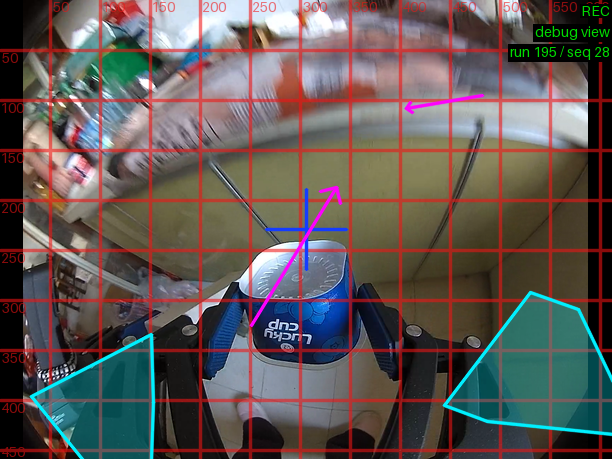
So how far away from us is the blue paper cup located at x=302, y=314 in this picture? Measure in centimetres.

9.2 cm

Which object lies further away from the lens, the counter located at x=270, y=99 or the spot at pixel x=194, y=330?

the counter located at x=270, y=99

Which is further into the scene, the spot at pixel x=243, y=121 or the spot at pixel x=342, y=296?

the spot at pixel x=243, y=121

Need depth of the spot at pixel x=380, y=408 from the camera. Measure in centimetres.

53.6 cm

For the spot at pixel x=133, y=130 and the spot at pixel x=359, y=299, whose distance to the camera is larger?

the spot at pixel x=133, y=130

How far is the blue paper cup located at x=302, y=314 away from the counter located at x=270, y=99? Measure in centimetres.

15.2 cm

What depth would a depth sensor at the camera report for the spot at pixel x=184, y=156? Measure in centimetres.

19.8 cm

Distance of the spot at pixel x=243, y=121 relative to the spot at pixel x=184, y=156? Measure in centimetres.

8.5 cm

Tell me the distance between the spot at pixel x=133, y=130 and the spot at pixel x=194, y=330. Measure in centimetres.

41.3 cm

